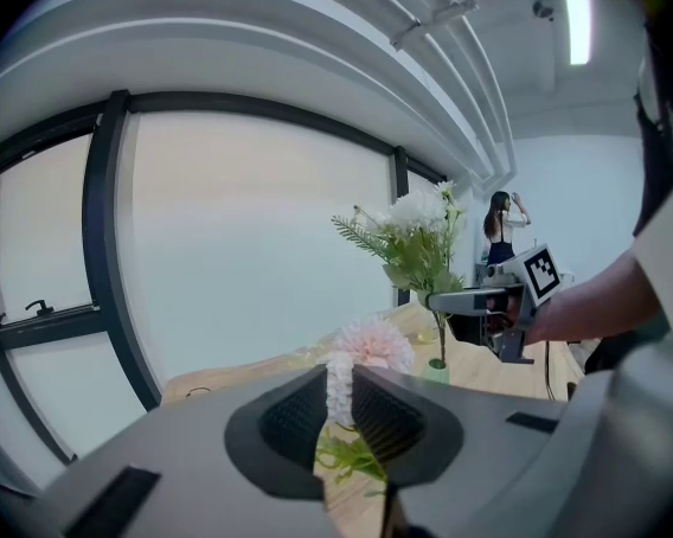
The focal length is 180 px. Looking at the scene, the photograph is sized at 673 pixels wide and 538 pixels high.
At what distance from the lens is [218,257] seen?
669 mm

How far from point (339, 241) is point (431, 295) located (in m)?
0.846

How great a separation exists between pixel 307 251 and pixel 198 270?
1.683 feet

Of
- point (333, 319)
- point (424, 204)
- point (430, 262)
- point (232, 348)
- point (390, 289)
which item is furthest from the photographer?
point (390, 289)

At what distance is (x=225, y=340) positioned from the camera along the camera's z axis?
704 mm

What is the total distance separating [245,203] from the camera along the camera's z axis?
712 millimetres

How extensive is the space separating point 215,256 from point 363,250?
839 millimetres

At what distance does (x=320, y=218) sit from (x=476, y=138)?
1.653m

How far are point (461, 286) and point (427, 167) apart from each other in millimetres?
1696

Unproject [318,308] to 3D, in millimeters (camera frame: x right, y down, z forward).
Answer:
(-104, 225, 988)

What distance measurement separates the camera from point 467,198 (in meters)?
1.590

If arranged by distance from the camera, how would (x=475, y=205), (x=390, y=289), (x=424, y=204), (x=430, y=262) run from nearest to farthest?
(x=424, y=204)
(x=430, y=262)
(x=390, y=289)
(x=475, y=205)

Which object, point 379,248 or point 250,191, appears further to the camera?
point 250,191

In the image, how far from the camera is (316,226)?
0.933 meters

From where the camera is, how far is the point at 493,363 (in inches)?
13.63

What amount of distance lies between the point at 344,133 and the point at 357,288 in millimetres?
969

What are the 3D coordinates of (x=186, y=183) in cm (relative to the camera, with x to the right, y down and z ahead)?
(-59.8, -35.2, 55.7)

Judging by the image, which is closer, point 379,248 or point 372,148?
point 379,248

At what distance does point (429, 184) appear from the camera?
5.165 ft

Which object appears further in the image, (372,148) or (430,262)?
(372,148)

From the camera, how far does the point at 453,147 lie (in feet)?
4.088

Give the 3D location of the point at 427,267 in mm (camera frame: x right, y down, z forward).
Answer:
(122, -3, 226)

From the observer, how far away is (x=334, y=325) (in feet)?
3.527
